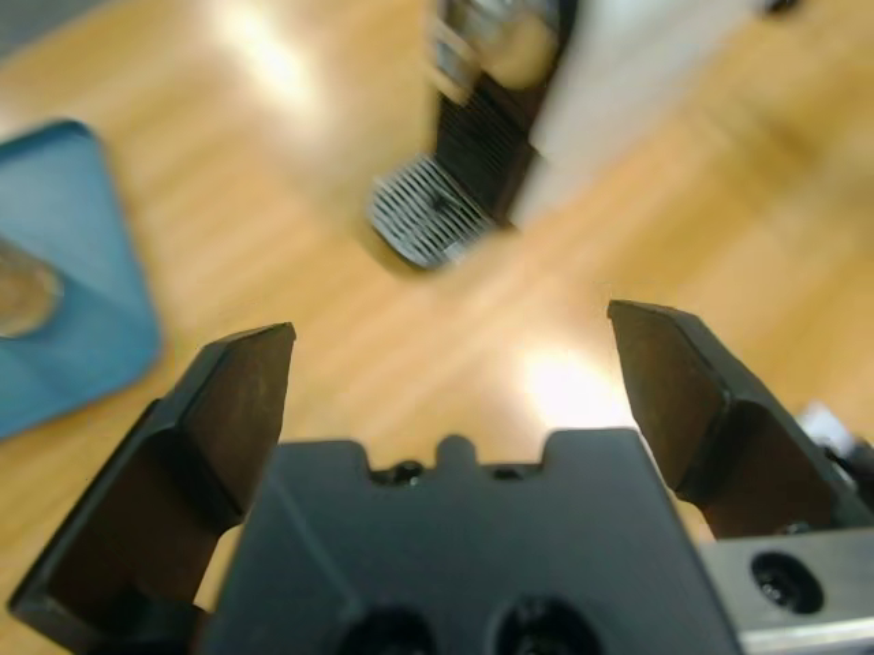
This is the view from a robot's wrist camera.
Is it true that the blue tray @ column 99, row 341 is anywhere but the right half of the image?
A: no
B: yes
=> B: yes
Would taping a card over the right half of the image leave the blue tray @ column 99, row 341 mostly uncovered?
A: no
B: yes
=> B: yes
